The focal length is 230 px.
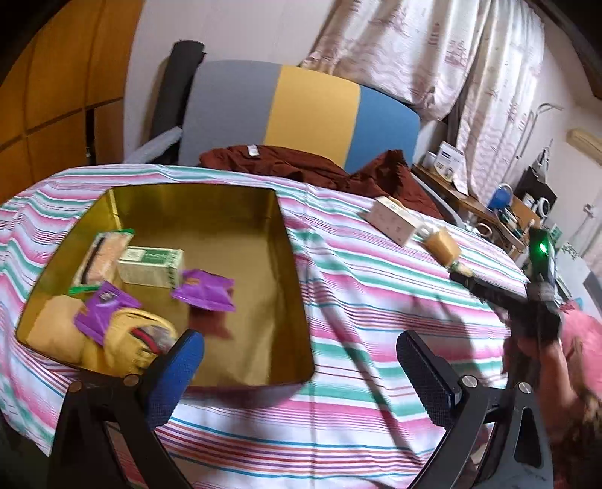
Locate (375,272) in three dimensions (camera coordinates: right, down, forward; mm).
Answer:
(110, 14, 325)

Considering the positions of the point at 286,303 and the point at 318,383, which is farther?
the point at 286,303

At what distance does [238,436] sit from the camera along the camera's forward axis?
0.442 feet

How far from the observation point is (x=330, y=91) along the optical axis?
81.4 cm

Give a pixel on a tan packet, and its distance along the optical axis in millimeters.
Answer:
(442,246), 414 millimeters

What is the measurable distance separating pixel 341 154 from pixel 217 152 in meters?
0.545

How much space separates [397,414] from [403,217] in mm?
338

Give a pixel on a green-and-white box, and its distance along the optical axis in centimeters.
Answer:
(151, 263), 19.9 centimeters

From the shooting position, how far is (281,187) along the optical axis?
462mm

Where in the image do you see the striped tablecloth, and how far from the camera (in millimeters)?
(376,300), 281 millimeters

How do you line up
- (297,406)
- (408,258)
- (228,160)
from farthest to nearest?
(228,160)
(408,258)
(297,406)

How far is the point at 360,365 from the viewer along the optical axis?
0.677 feet

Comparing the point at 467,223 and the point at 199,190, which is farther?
the point at 467,223

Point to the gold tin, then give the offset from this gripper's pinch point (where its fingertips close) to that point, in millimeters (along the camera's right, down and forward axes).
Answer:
(293, 286), offset (-5, -13, 86)

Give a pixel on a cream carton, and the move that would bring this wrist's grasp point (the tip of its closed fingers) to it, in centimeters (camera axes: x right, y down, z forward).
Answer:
(392, 223), offset (17.9, -11.0, 28.3)

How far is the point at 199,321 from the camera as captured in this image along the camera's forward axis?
0.207m

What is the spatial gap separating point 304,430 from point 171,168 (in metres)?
0.534

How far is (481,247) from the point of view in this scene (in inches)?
23.26

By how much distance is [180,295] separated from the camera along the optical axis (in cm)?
17.8

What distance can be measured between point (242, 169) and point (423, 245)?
678mm

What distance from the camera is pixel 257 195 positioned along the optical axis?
0.328 m

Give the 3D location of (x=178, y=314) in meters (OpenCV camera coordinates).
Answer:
(-0.121, 0.051, 0.205)

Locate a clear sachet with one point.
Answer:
[105, 252]
